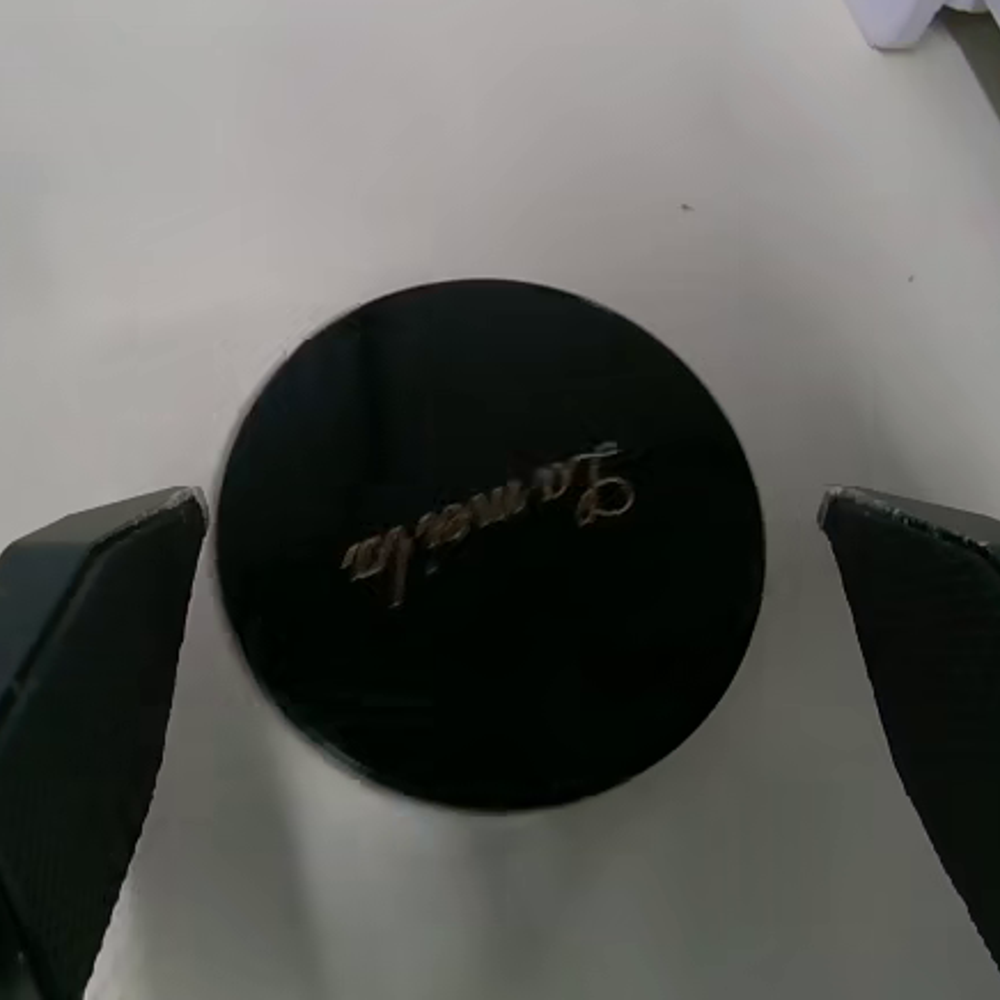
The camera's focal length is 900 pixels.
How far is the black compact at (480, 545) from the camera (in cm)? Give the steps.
Actual size ≈ 5.4 cm
Endpoints: (219, 545), (762, 545)
Size in the image = 762 - 219 = 543 px
Depth = focal length × actual size / size in the image = 900 × 5.4 / 543 = 9.0 cm
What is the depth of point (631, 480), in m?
0.093
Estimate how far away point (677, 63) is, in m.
0.147
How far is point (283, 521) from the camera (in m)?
0.089
